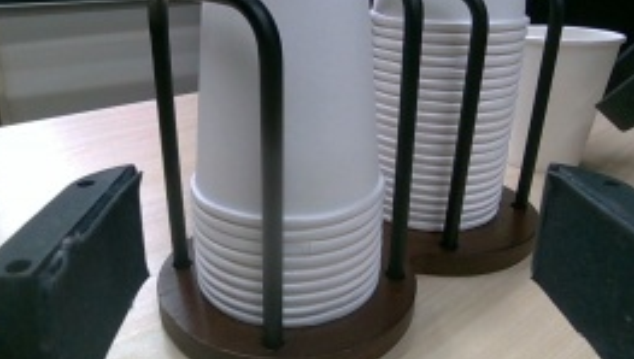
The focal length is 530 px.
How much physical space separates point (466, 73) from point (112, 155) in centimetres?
26.9

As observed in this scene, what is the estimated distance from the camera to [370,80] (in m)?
0.18

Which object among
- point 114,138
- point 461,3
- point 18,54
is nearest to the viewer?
point 461,3

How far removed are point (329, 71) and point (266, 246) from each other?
2.31 inches

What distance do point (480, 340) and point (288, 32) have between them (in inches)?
5.38

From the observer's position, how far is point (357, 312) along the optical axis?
19.9 centimetres

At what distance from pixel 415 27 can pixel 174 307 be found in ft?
0.44

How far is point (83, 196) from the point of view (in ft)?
0.28

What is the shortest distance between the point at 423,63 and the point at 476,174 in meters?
0.06

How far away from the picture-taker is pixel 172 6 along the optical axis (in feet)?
5.38

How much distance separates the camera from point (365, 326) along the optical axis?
192 mm

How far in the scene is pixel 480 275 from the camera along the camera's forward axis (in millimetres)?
245

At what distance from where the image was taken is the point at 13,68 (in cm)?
139.5

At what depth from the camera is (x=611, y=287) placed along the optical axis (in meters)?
0.08

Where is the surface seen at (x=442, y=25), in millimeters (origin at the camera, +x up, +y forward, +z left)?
(65, 220, -52)

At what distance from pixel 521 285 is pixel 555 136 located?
150 mm

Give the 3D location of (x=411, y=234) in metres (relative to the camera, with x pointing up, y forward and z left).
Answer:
(-0.027, 0.256, -0.045)

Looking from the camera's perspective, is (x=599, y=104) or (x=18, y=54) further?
(x=18, y=54)

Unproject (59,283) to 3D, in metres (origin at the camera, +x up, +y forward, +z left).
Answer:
(-0.014, 0.067, 0.034)

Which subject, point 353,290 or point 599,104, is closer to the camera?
point 353,290

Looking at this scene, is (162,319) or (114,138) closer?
(162,319)

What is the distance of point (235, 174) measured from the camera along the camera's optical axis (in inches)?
6.82

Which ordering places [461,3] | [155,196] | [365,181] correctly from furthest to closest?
[155,196]
[461,3]
[365,181]
